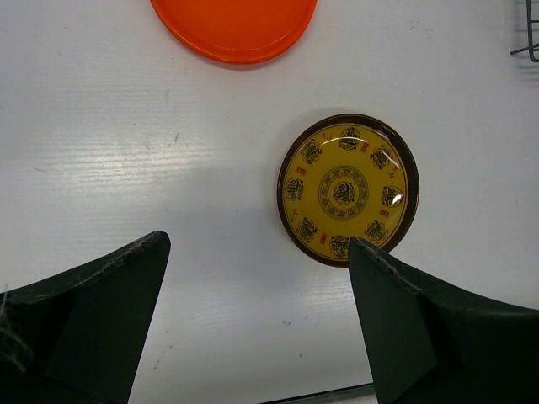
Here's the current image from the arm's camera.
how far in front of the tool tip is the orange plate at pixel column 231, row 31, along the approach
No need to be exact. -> ~23 centimetres.
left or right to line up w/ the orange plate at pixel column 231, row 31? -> Left.
